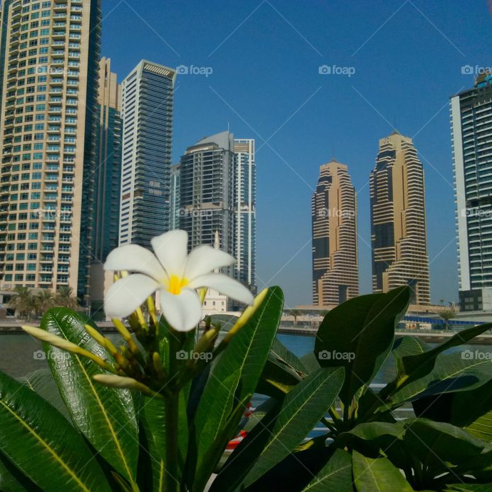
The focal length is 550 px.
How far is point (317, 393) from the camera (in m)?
0.329
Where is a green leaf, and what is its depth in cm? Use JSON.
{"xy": [236, 372], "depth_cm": 33.2}
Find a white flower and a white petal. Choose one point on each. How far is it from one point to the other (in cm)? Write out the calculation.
White flower: at (170, 278), depth ≈ 31.5 cm
White petal: at (135, 262), depth ≈ 31.5 cm
Gap in the image plane ≈ 2.2 cm
Depth gap = 31.5 - 31.5 = 0.0 cm
Distance = √(gap in the image plane² + depth gap²) = √(2.2² + 0.0²) = 2.2 cm
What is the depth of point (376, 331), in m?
0.339
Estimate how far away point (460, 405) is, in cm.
34.4
